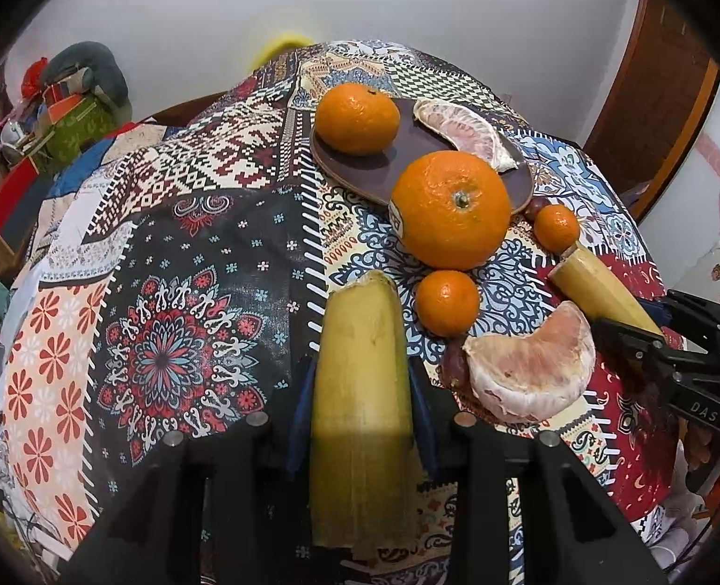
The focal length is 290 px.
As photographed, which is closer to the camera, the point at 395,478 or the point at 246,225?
the point at 395,478

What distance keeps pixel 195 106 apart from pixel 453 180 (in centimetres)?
89.0

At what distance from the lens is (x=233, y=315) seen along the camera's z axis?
0.415 feet

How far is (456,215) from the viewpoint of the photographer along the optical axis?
0.392ft

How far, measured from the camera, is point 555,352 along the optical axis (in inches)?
4.57

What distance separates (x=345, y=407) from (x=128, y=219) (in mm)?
220

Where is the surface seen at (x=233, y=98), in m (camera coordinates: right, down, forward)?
(-0.239, -0.367, 0.415)

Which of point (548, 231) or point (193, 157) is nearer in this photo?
point (548, 231)

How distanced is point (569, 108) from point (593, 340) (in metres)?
2.26

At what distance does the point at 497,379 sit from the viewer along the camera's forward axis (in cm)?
10.0

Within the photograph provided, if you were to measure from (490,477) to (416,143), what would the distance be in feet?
0.84

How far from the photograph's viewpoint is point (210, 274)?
13.7 centimetres

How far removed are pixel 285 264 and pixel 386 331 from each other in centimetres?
6.9

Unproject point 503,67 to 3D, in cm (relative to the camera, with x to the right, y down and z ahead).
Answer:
(82.8, -130.1, 112.4)

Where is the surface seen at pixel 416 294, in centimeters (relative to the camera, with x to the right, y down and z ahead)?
(2.7, 0.1, 13.6)

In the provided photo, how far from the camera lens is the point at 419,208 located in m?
0.12

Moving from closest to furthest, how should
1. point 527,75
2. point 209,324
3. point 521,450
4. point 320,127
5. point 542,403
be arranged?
point 521,450
point 542,403
point 209,324
point 320,127
point 527,75

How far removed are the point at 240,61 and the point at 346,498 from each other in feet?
5.05

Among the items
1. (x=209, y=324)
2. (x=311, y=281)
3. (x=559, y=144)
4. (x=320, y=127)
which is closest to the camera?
(x=209, y=324)

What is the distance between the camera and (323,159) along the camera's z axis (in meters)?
0.20

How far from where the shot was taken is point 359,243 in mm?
167

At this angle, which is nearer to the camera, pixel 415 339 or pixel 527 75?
pixel 415 339

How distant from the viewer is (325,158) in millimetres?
197
